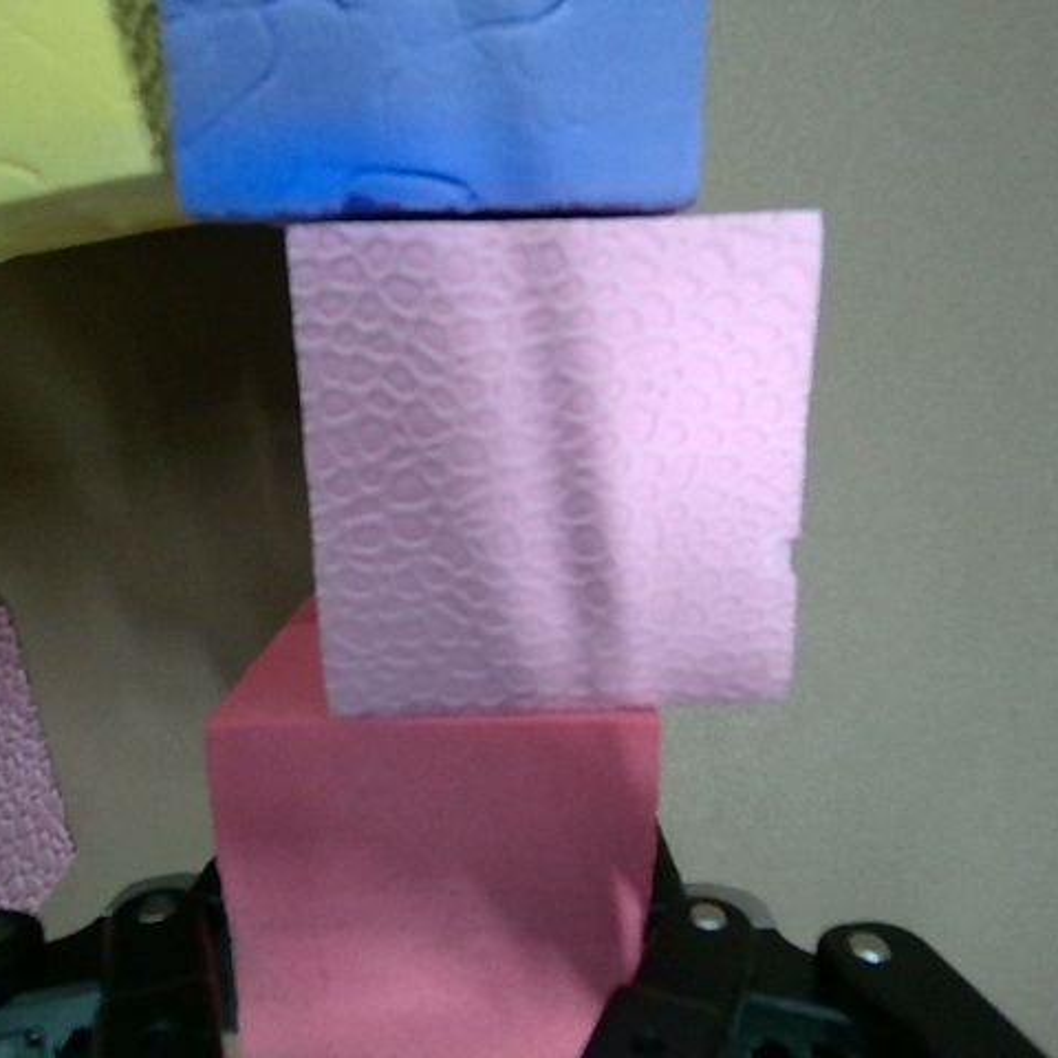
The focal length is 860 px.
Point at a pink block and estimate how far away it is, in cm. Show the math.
Location: (437, 876)
Endpoints: (217, 833), (653, 833)
Span in the image = 653 - 217 = 436 px
Real span ≈ 5.6 cm
Distance = focal length × real span / span in the image = 860 × 5.6 / 436 = 11.0 cm
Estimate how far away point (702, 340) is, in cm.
9.5
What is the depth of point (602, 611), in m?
0.10
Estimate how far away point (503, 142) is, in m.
0.09
